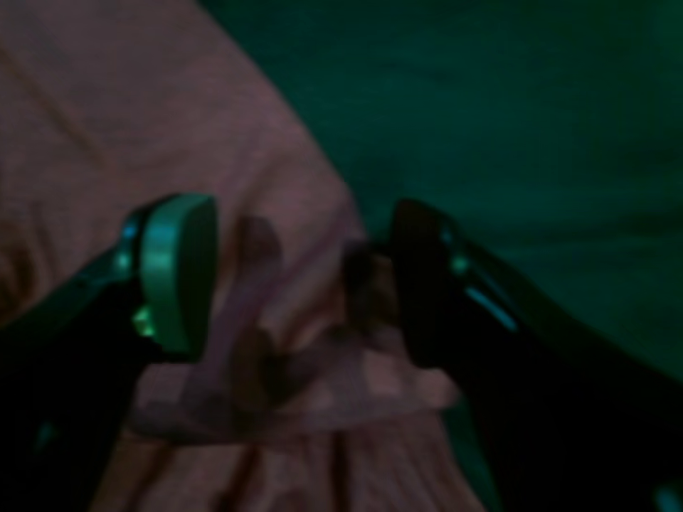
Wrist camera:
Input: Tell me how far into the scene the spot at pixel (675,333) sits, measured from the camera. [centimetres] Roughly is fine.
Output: About 17 cm.
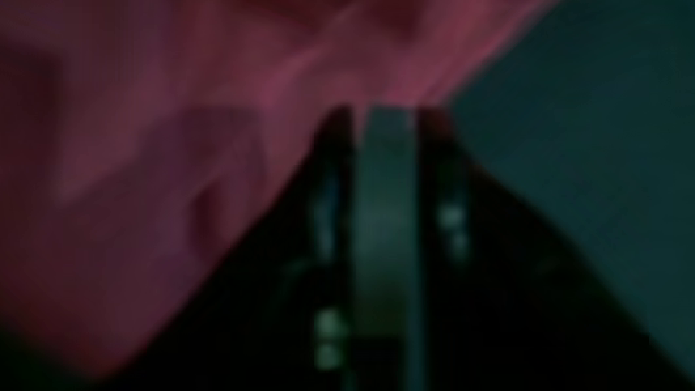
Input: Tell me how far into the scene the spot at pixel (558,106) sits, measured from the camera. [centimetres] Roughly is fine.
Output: About 22 cm.
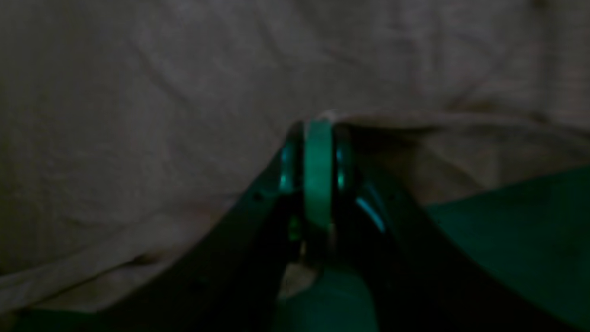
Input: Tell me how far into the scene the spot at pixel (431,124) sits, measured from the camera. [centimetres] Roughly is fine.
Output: About 13 cm.
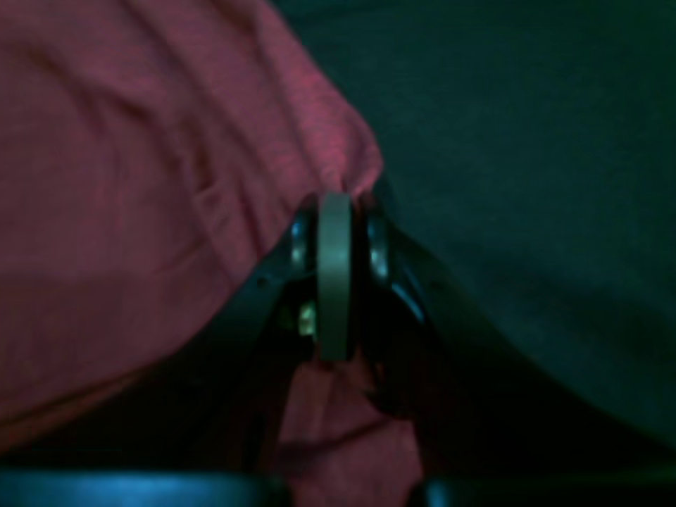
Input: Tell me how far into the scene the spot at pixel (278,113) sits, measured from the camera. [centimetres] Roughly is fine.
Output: About 16 cm.
